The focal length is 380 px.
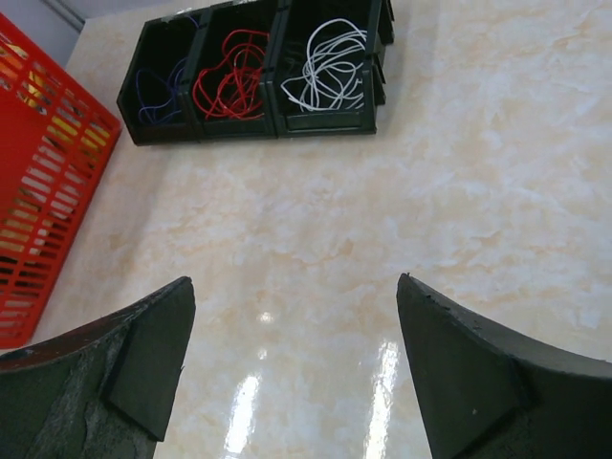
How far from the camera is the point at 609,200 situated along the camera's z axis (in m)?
0.327

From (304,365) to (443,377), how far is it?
30.2cm

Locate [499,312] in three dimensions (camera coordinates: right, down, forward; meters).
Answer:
(0.174, 0.071, 0.333)

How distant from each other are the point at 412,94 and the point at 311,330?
0.293m

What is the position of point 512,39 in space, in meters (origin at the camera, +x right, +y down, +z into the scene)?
(0.228, -0.214, 0.410)

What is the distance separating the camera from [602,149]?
0.342 m

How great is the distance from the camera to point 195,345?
0.442m

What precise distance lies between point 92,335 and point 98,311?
500 millimetres

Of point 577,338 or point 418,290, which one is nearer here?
point 418,290

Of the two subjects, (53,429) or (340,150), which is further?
(340,150)

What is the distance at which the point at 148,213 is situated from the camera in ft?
1.770

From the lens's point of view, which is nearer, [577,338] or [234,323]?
[577,338]

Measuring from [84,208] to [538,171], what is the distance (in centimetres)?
61.3

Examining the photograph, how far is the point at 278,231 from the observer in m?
0.447

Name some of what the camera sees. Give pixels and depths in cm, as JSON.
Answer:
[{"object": "tray", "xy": [325, 122], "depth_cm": 42.3}]

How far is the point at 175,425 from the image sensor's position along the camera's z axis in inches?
16.52

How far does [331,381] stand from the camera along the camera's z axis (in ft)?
1.214

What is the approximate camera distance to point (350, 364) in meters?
0.368
